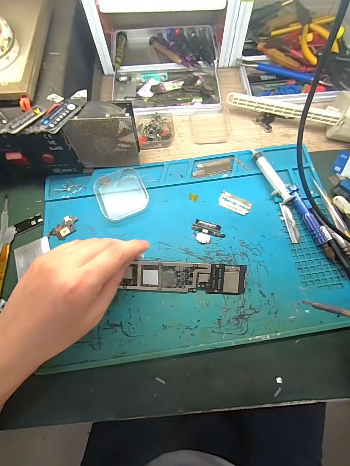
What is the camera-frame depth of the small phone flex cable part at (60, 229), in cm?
28.0
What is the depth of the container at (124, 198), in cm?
29.3
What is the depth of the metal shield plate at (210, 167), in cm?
31.0
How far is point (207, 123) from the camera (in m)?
0.334
